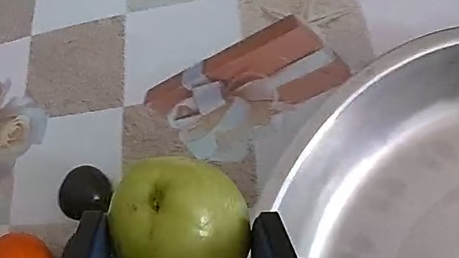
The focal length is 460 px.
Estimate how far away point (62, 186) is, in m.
0.21
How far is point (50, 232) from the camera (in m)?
0.22
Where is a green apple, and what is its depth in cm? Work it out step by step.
Position in the image: (176, 219)
Edge pixels: (109, 228), (248, 228)
Apparent size = 248 − 109 = 139 px
Actual size ≈ 3.5 cm
Depth = focal length × actual size / apparent size = 460 × 3.5 / 139 = 11.6 cm
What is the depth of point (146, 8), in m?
0.27
